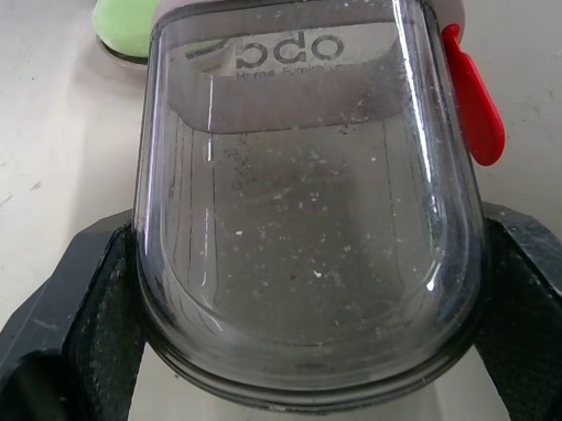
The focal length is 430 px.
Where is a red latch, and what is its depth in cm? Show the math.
Position in the image: (481, 119)
Opposite edges: (454, 24), (493, 163)
Size in the image = sqrt((493 - 454)^2 + (163 - 24)^2) = 144 px
Physical size ≈ 3.4 cm
Depth = focal length * physical size / size in the image = 430 * 3.4 / 144 = 10.2 cm
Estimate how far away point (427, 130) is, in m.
0.082
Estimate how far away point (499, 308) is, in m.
0.074
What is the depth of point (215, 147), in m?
0.088
